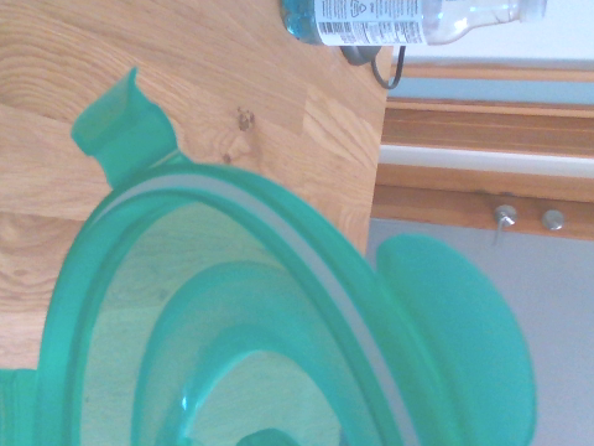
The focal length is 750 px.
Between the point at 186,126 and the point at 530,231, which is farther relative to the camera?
the point at 530,231

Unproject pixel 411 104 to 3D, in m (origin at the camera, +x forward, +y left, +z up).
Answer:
(2.436, -0.371, 0.384)

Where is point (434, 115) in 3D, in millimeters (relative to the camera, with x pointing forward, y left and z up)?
(2479, -454, 353)

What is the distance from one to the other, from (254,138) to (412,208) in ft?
7.082

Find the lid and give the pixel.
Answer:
(253, 363)

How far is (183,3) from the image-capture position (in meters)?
0.494

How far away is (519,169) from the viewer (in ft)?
8.195

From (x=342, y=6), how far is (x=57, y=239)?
1.026 ft

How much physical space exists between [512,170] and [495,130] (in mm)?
194

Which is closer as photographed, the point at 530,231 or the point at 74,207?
the point at 74,207

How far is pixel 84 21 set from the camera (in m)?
0.412

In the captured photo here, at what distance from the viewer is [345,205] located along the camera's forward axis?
0.860 meters

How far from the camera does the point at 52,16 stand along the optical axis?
393 mm

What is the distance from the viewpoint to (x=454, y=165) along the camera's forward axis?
259.8 centimetres

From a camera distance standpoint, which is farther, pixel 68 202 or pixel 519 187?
pixel 519 187

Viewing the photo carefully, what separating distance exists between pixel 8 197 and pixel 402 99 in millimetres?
2154

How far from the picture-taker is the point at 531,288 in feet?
8.001

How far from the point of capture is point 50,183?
1.346 feet
